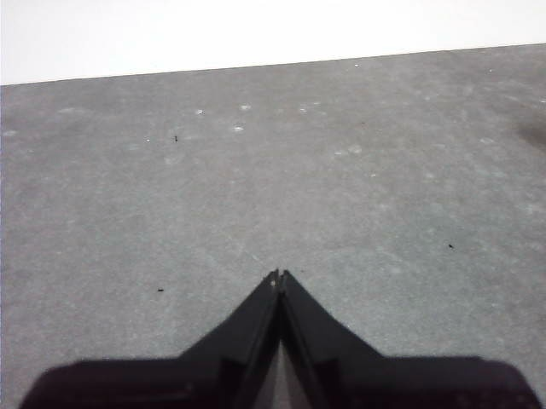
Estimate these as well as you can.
Prompt: Depth of point (25, 393) from the viewer? Tell me briefly.
Response: I'd say 8.3 inches.

Prompt: Tell me how far into the scene point (57, 196) sits, measured from the camera. Tell me briefly.
Response: Depth: 14.5 inches.

Prompt: What depth does the camera see point (135, 294) at? Tell me briefly.
Response: It's 10.5 inches away.

Prompt: So how far away from us is point (533, 31) in this picture? Tell me briefly.
Response: Estimated at 30.6 inches.

Prompt: How far into the scene is point (518, 162), counting from the camera? Tell me briefly.
Response: It's roughly 15.9 inches from the lens.

Prompt: Give me the depth of point (191, 239). Tell me briefly.
Response: Point (191, 239) sits about 12.4 inches away.

